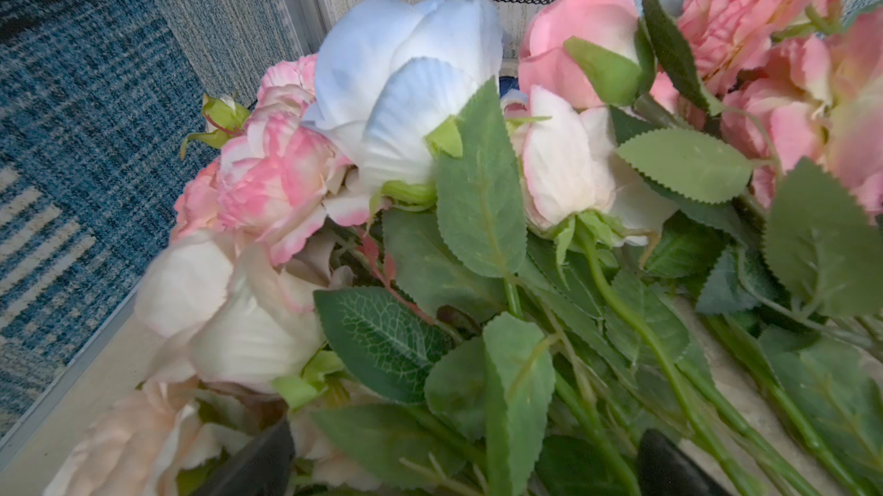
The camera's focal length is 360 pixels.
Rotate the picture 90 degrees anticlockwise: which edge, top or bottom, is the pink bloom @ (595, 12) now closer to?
top

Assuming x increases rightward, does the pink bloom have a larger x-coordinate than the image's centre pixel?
yes

